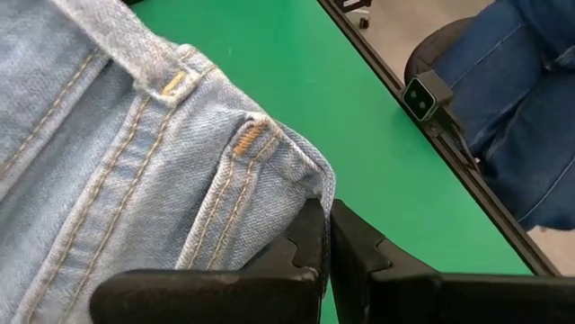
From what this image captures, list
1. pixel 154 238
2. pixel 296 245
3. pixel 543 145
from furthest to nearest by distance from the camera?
pixel 543 145 → pixel 154 238 → pixel 296 245

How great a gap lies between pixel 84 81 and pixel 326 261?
93 millimetres

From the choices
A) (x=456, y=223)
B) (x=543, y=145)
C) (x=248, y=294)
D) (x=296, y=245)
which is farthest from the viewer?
(x=543, y=145)

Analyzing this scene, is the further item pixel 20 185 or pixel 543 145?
pixel 543 145

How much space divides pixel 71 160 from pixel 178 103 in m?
0.040

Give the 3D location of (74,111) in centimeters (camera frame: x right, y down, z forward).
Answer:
(-6.9, -1.7, 9.2)

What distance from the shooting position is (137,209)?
0.292ft

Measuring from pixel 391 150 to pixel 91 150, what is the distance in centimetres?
32.9

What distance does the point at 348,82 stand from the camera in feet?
1.347

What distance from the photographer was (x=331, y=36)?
45.2 cm

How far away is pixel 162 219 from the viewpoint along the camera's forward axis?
9.5 centimetres

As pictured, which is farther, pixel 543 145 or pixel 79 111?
pixel 543 145

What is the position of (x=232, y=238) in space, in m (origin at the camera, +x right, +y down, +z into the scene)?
(-0.019, 0.024, 0.097)

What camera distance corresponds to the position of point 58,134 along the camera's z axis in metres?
0.092

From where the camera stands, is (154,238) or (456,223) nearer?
(154,238)

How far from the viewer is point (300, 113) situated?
0.392 meters

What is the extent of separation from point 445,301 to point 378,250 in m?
0.033

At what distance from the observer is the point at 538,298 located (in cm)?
3.4

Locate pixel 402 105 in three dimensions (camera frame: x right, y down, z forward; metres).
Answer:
(0.151, -0.079, 0.388)

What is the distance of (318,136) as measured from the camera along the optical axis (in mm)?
375

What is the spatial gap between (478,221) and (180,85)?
0.343m

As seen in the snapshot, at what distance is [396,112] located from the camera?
0.385 m

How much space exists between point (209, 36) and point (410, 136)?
13.60 inches
